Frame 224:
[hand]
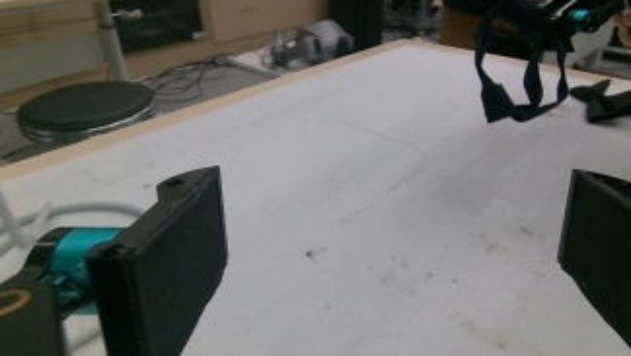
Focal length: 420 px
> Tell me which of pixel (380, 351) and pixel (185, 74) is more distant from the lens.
pixel (185, 74)
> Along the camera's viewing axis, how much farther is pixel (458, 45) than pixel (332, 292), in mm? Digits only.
2058
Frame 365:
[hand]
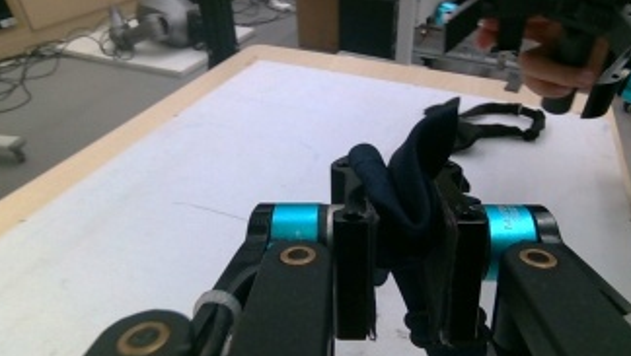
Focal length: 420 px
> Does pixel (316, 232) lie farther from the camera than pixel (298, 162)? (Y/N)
N
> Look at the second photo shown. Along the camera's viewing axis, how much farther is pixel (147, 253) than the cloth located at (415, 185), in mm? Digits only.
262
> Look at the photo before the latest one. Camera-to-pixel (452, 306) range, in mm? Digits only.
225
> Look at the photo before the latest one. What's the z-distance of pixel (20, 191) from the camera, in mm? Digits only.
344
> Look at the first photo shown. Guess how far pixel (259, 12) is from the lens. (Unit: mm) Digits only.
3103
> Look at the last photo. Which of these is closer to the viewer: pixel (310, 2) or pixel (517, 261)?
pixel (517, 261)
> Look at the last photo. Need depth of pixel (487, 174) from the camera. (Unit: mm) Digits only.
418
